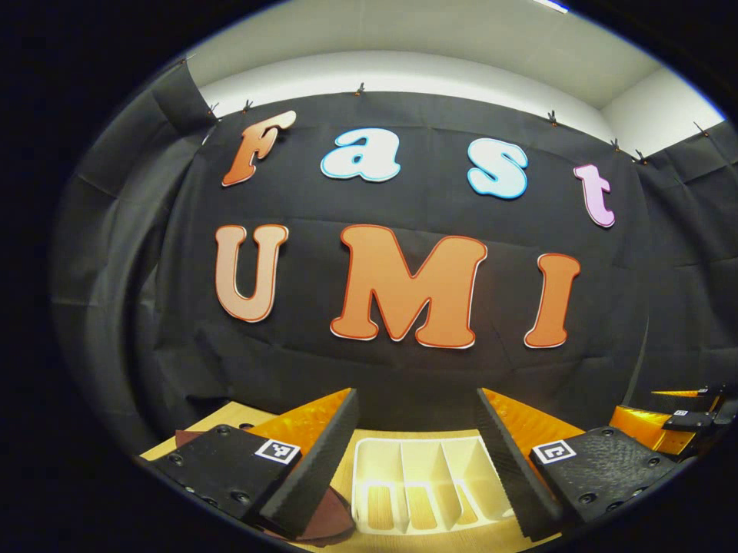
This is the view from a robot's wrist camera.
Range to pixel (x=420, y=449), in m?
Estimated at 0.37 m.

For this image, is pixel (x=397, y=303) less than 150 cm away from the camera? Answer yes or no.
yes

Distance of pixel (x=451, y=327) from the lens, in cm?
About 58 cm.

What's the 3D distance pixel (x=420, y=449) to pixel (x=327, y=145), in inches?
Around 38 in, point to point.

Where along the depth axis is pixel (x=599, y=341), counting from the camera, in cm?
Roughly 53 cm.

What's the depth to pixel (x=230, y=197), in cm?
The camera is 73 cm from pixel (x=230, y=197).

